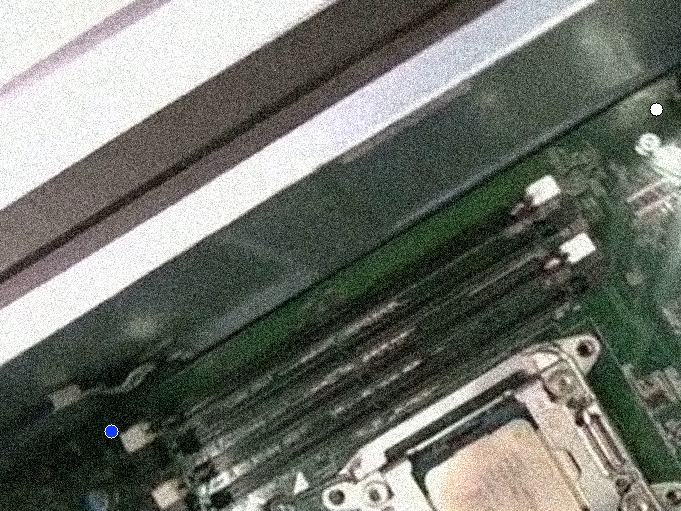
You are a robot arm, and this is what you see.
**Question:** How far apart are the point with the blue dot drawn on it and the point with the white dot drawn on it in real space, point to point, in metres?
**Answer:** 0.208 m

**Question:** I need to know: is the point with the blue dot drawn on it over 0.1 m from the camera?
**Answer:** yes

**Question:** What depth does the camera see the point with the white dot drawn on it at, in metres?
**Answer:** 0.249 m

